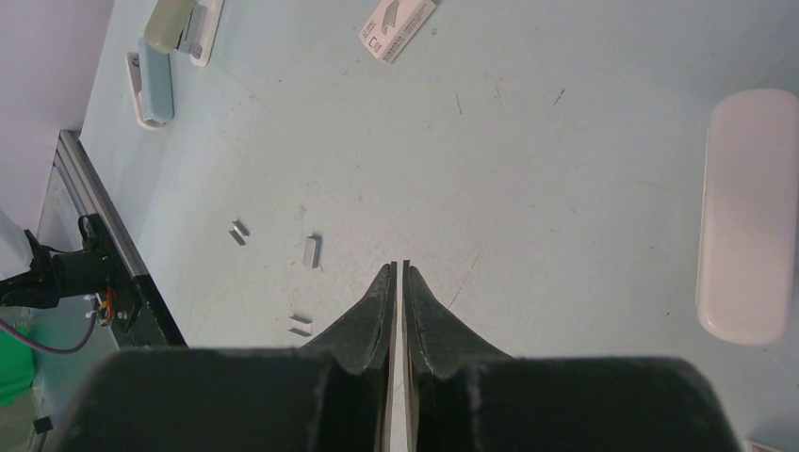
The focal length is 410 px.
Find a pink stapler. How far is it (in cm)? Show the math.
Pixel: (749, 217)
Opposite edges: (741, 343), (757, 90)
Apparent size = √((757 − 741)² + (343 − 90)²) = 254 px
Physical size ≈ 10.3 cm
Distance from the camera = focal length × physical size ÷ apparent size = 410 × 10.3 ÷ 254 = 16.6 cm
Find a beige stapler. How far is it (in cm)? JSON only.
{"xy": [174, 19], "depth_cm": 40.5}
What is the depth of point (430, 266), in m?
0.298
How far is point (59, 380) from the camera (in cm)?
78.1
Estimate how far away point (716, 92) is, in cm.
20.1
